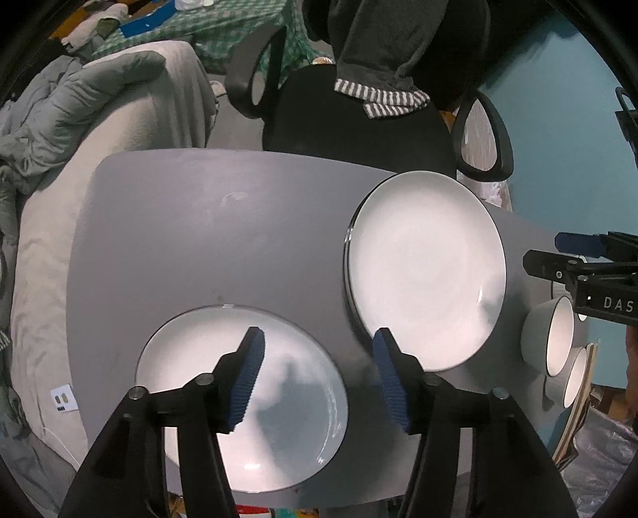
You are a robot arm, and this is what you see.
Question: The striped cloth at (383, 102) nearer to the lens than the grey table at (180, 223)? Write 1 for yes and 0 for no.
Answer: 0

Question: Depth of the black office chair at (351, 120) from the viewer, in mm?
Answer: 477 mm

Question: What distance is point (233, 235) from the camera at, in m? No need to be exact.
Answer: 0.20 m

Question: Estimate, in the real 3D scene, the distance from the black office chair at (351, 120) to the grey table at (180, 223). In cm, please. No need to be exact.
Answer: 46 cm

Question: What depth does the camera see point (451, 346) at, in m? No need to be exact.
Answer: 0.20 m

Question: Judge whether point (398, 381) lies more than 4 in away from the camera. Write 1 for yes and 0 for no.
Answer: 0

